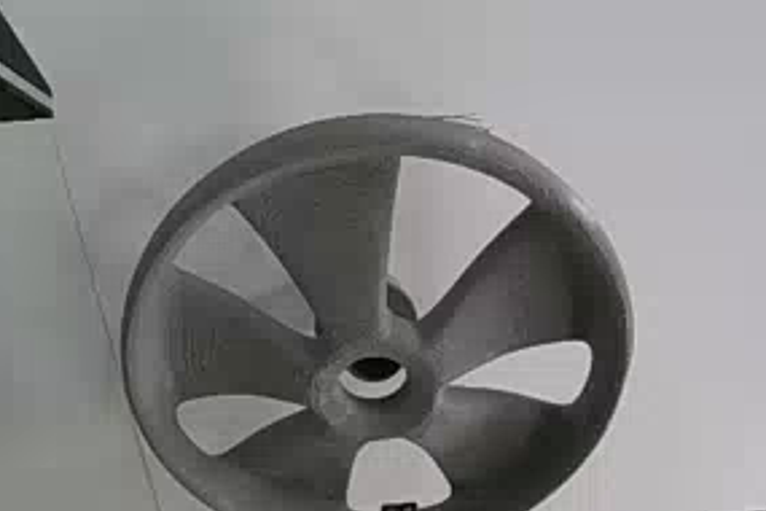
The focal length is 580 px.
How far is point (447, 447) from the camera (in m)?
0.372
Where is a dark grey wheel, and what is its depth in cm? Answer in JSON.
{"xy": [307, 184], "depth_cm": 27.8}
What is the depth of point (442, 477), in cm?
53.1
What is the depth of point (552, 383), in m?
0.497
